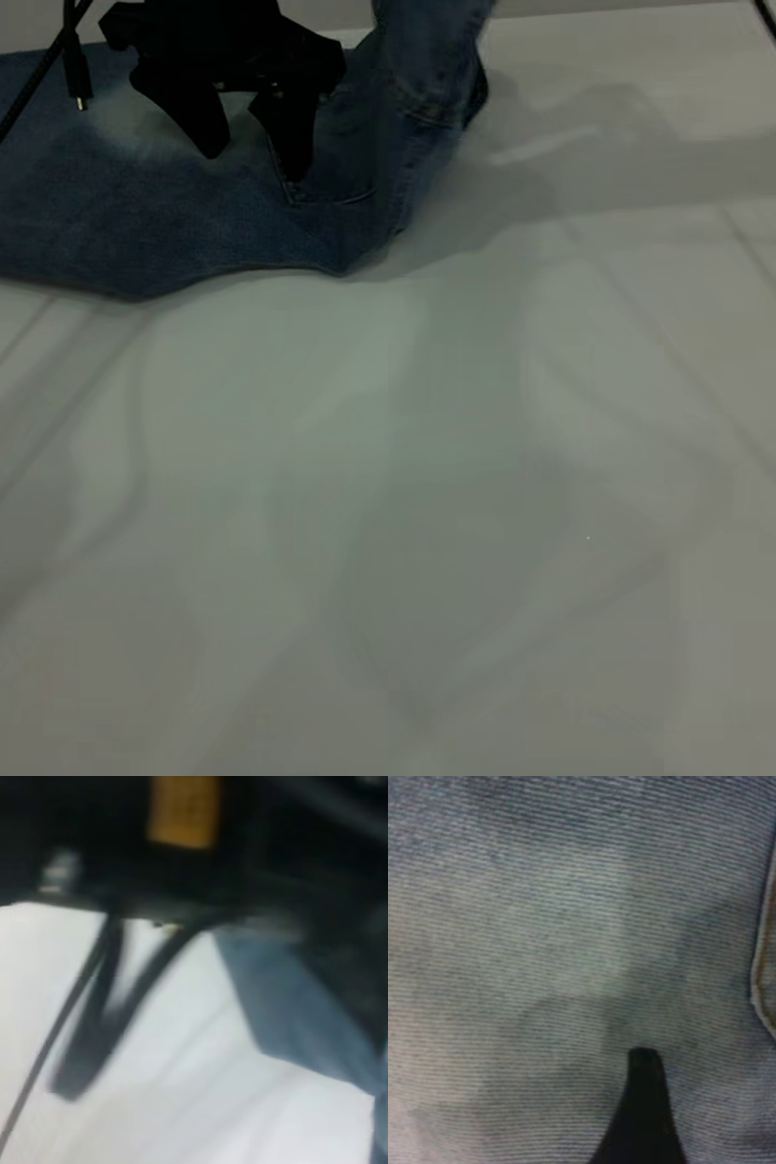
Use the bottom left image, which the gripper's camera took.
* **depth of the surface at (222, 1053):** 40.8 cm
* **camera proximity the surface at (26, 941) vs the surface at (222, 980):** the surface at (222, 980)
* **the surface at (314, 1159) distance from lens:** 34.9 cm
* **the surface at (3, 935) range from camera:** 64.3 cm
* **the surface at (227, 1026) camera depth:** 40.8 cm
* **the surface at (155, 1124) depth:** 44.3 cm
* **range the surface at (227, 1026) to the surface at (3, 935):** 30.6 cm
